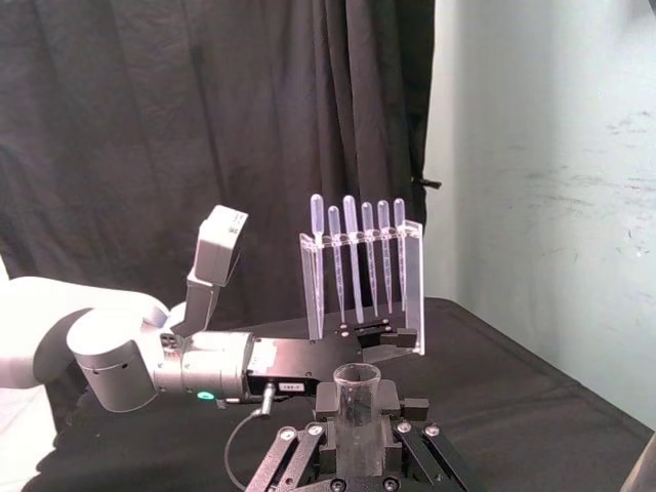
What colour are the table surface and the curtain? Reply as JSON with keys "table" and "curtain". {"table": "black", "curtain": "black"}
camera to the point near 356,391 distance pls
Answer in a sentence. The range from the camera to the point near 356,391 is 14.8 cm.
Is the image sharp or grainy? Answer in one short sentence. The image is somewhat grainy and a little soft.
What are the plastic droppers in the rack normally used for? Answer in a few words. Transferring small amounts of liquid
